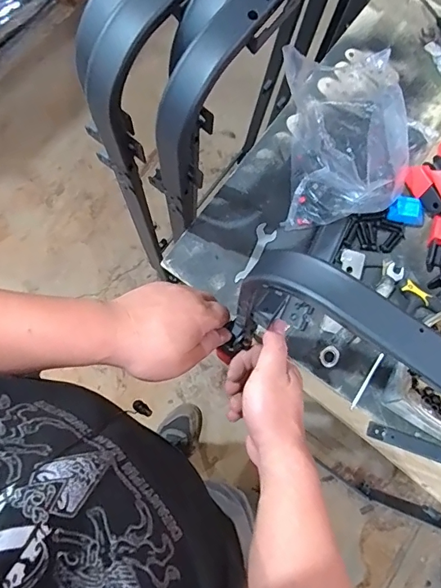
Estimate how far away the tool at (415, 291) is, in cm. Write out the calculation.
Opposite edges: (401, 286), (429, 303)
Physical size across the line of sight ≈ 4.4 cm
Apparent size = √((429 − 401)² + (303 − 286)²) = 33 px
Focal length ≈ 440 px
Depth = focal length × physical size / apparent size = 440 × 4.4 / 33 = 58.7 cm
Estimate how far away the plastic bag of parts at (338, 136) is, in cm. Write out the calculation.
Opposite edges: (349, 50), (347, 216)
Physical size across the line of sight ≈ 24.0 cm
Apparent size = √((349 − 347)² + (216 − 50)²) = 166 px
Depth = focal length × physical size / apparent size = 440 × 24.0 / 166 = 63.6 cm
